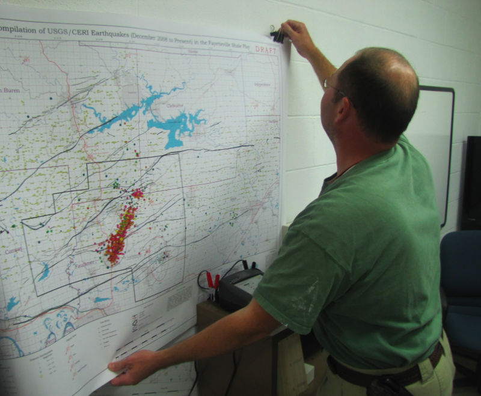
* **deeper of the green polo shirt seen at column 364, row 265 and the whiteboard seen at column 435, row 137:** whiteboard
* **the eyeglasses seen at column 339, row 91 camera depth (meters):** 1.07
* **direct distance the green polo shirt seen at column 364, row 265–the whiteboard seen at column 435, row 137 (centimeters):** 147
